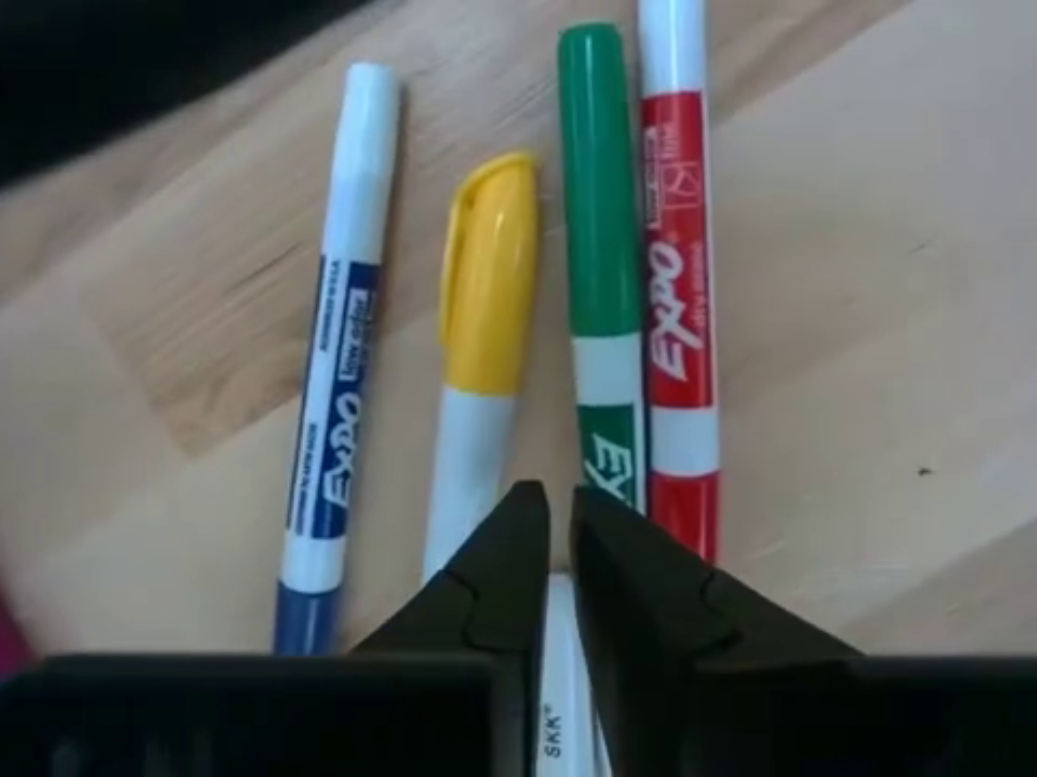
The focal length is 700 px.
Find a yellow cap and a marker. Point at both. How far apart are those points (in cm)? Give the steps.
Yellow cap: at (495, 225), depth ≈ 11.0 cm
Marker: at (370, 117), depth ≈ 10.9 cm
Gap in the image plane ≈ 2.6 cm
Depth gap = 11.0 - 10.9 = 0.1 cm
Straight-line distance = √(gap in the image plane² + depth gap²) = √(2.6² + 0.1²) = 2.6 cm
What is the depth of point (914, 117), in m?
0.109
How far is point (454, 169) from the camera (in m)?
0.117
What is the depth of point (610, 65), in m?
0.105
